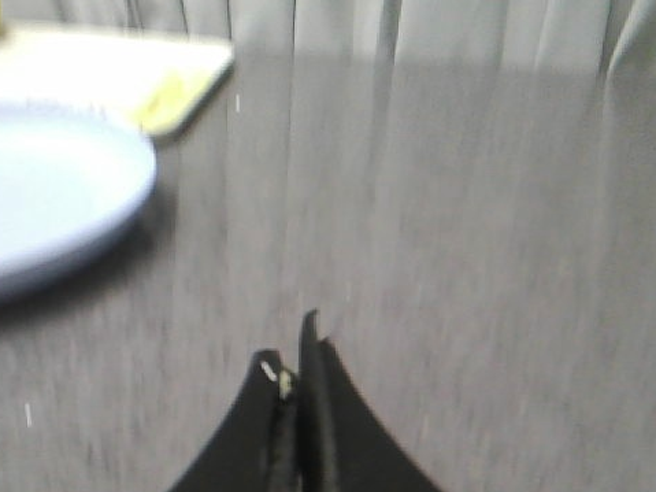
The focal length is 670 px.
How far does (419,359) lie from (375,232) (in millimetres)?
110

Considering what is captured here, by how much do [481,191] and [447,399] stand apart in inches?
8.06

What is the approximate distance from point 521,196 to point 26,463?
12.89 inches

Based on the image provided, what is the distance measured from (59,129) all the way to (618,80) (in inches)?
21.87

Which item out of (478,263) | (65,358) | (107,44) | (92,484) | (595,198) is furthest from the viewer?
(107,44)

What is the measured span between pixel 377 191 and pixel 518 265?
0.106 m

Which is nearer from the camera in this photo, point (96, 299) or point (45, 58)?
point (96, 299)

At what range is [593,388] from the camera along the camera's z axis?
28.1 cm

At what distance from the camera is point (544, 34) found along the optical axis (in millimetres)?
719

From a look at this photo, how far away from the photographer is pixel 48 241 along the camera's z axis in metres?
0.342

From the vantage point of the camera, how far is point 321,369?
0.339 ft

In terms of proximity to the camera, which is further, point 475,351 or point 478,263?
point 478,263

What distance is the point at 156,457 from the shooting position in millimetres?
230

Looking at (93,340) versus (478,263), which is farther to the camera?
(478,263)

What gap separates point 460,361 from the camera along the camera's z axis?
28.9cm

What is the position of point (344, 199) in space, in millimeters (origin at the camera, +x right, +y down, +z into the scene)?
(10, -29, 417)

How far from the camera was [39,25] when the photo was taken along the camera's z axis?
0.755 meters

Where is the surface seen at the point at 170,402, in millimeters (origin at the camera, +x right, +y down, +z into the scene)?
(-59, 59, 253)

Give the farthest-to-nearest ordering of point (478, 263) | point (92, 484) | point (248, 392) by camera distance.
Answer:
1. point (478, 263)
2. point (92, 484)
3. point (248, 392)

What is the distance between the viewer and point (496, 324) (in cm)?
31.5

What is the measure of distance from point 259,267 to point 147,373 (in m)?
0.092

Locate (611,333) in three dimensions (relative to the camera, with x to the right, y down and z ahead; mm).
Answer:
(126, 39, 315)

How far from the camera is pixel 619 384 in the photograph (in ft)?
0.934
